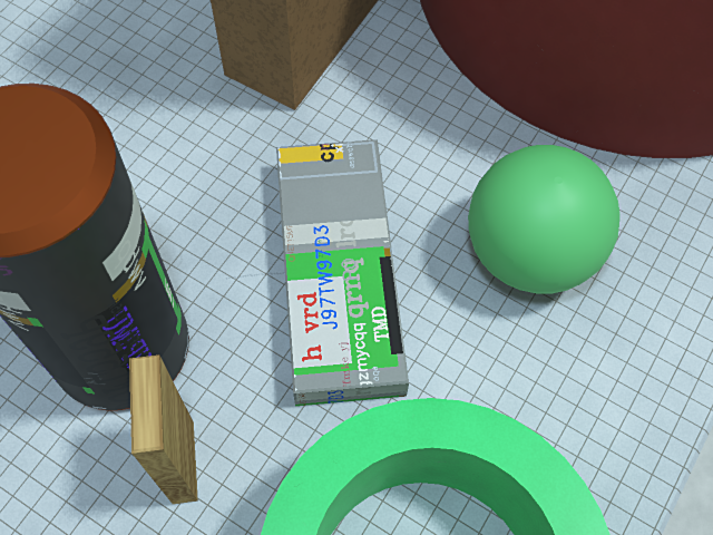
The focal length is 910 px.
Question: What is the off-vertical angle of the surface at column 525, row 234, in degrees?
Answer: 41

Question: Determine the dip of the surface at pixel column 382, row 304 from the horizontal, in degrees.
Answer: 0

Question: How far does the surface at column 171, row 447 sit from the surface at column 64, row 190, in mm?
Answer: 91

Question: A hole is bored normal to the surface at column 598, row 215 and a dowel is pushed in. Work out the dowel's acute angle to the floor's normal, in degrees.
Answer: 39

